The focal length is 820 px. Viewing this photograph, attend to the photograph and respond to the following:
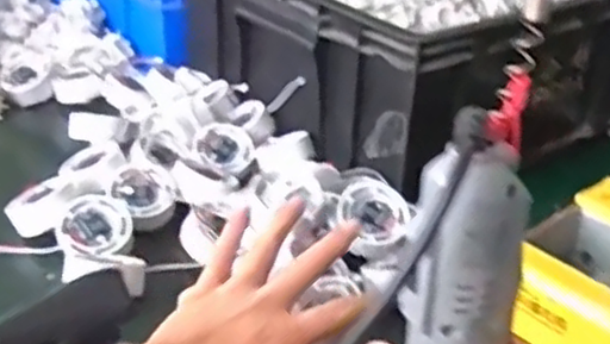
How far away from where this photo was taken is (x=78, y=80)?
88.5cm

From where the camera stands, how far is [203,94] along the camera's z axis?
2.782 feet

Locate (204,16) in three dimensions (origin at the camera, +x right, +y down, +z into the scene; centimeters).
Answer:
(-10.6, -16.4, 87.5)

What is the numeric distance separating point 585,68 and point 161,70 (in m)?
0.439

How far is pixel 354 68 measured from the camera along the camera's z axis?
2.299 feet

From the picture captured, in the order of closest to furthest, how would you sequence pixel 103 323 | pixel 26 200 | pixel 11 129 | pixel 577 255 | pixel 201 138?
pixel 103 323, pixel 577 255, pixel 26 200, pixel 201 138, pixel 11 129

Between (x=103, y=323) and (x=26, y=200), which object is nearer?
(x=103, y=323)

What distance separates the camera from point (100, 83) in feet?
2.923

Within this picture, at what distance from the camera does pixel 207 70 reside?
87.9 cm

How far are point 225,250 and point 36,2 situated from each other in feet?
2.224

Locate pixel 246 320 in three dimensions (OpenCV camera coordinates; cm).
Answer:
(-3.4, 8.6, 46.9)

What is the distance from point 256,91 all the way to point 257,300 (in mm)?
365

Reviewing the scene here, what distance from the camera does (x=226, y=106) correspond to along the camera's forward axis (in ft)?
2.716

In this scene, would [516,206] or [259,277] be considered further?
[259,277]

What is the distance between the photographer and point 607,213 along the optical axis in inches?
18.14

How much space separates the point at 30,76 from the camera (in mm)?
888

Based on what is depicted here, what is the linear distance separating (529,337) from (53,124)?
0.649 meters

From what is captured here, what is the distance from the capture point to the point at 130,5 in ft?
3.036

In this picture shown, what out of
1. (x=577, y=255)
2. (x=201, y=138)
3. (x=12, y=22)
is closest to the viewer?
(x=577, y=255)

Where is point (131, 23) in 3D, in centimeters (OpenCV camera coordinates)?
(-19.4, -16.7, 93.7)

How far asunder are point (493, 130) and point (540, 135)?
1.818 feet

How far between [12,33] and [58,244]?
48.7 centimetres

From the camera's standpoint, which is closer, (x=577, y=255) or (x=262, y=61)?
(x=577, y=255)
